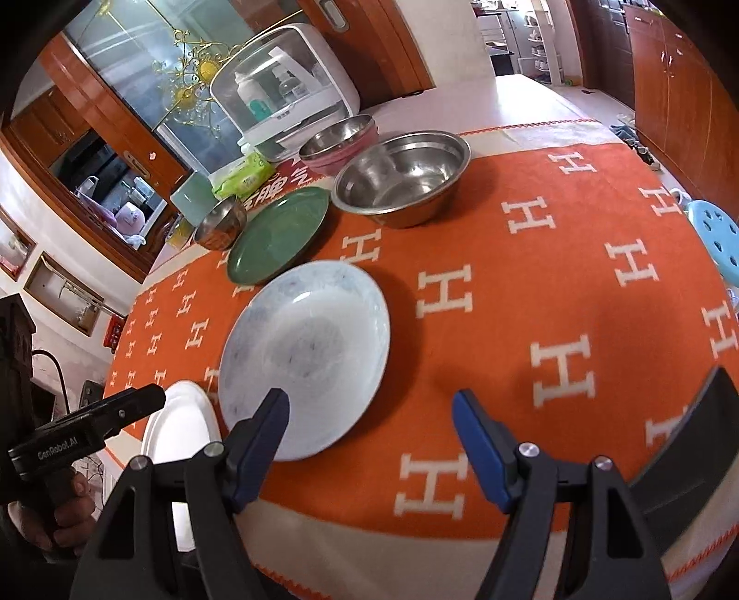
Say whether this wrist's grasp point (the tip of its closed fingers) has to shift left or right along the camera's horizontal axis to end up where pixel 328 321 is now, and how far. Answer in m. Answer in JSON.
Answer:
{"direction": "left", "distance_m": 0.039}

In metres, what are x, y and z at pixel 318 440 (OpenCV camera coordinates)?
(-0.036, 0.085, 0.181)

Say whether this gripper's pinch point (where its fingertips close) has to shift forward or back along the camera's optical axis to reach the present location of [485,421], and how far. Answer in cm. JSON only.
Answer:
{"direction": "back", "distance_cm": 4.3}

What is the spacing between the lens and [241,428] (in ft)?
0.28

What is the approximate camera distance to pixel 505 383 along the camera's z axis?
0.553ft

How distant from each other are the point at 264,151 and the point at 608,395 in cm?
71.9

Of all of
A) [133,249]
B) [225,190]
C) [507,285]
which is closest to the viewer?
[507,285]

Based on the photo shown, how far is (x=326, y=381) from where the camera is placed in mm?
221

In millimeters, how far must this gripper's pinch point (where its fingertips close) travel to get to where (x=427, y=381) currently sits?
75

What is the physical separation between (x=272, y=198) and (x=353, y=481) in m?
0.47

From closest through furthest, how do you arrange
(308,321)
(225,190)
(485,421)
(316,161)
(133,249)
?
(485,421) < (308,321) < (316,161) < (225,190) < (133,249)

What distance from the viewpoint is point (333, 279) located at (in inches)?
10.06

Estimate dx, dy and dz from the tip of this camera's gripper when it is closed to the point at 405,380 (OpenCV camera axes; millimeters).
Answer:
(24, 9, 72)

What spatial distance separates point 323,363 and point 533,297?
0.576 ft

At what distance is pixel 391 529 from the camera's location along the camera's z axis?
150 millimetres

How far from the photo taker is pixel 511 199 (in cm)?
23.8

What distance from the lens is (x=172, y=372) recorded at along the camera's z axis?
34.6 cm

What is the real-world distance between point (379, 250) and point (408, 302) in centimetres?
7.4

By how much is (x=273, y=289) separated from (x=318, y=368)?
101mm

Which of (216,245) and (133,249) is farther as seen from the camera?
(133,249)

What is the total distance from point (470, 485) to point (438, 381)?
76mm

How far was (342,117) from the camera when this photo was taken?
48.2 centimetres

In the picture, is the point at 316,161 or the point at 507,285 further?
the point at 316,161

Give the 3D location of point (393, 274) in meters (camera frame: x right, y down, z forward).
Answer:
(0.021, -0.039, 0.254)

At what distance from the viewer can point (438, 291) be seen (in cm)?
22.5

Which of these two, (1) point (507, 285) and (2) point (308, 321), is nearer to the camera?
(1) point (507, 285)

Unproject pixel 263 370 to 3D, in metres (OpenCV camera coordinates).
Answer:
(-0.103, 0.051, 0.255)
